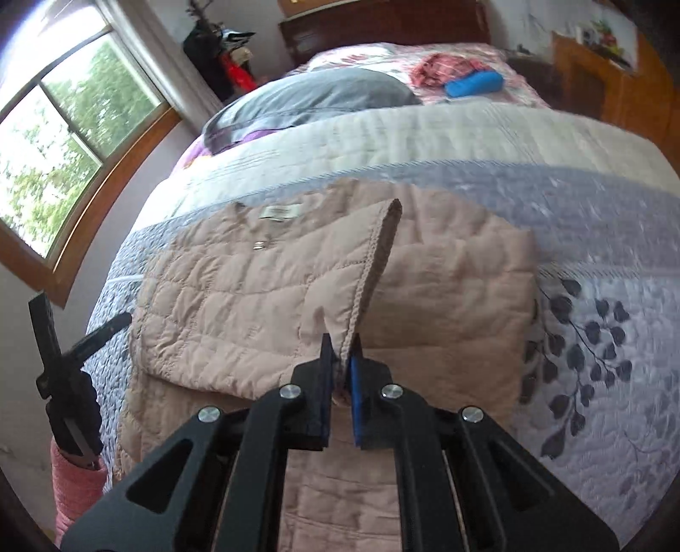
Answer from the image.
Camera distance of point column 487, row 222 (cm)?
23.1 centimetres
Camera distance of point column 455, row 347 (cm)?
17.6 centimetres
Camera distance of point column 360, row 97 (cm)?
64.0 centimetres
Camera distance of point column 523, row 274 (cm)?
17.5 centimetres
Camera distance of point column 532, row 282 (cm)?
17.1 centimetres
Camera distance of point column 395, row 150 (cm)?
35.3 centimetres
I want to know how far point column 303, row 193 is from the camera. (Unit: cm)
35.7 centimetres
